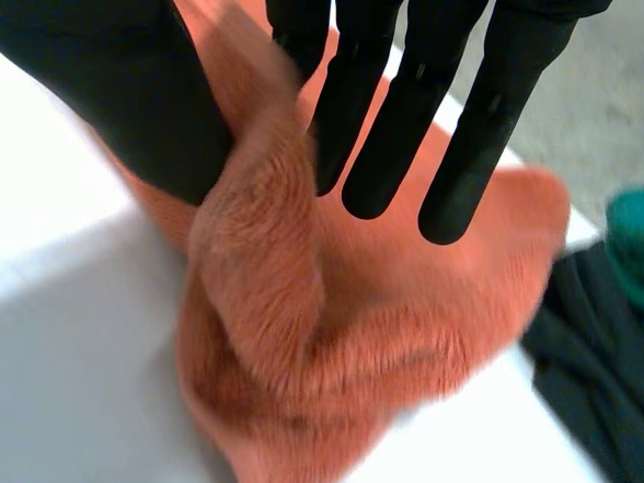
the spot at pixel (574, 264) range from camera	232 mm
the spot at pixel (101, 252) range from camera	136 mm
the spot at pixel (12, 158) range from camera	137 mm
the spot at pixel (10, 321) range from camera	114 mm
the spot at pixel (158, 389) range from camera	125 mm
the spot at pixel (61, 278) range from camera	126 mm
